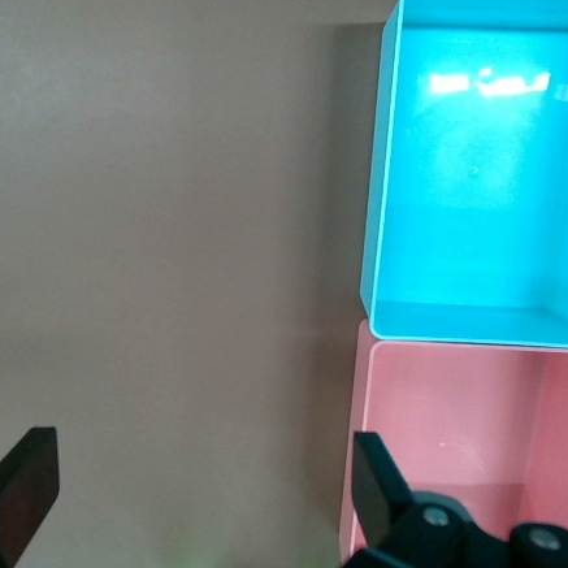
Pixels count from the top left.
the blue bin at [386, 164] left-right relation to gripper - right
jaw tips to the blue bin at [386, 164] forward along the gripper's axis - 29.7 cm
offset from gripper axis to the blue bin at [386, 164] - 14.2 cm right; 10.9 cm up
